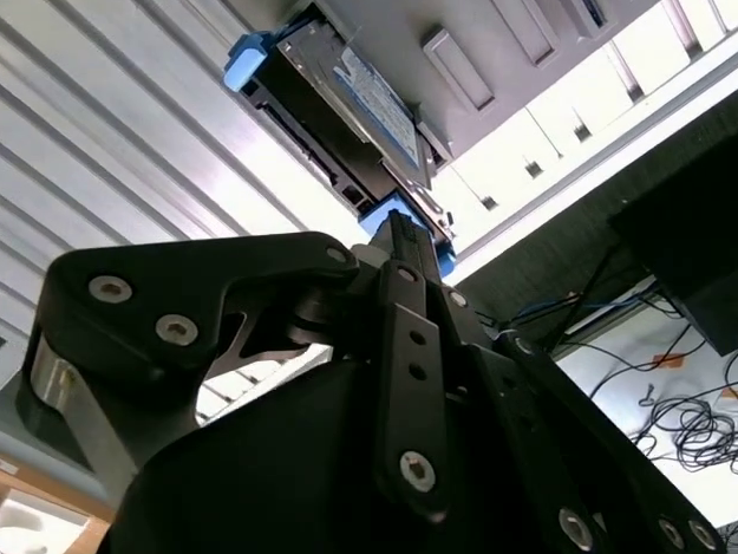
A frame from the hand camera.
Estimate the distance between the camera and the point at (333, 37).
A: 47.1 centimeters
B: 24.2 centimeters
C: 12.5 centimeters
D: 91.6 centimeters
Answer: B
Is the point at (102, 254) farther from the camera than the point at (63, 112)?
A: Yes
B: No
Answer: B
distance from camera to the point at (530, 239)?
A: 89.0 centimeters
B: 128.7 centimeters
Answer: B
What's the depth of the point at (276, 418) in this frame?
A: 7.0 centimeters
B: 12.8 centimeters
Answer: A
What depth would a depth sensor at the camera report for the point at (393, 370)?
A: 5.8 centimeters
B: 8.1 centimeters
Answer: B
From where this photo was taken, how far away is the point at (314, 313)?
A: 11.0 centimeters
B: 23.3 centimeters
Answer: A
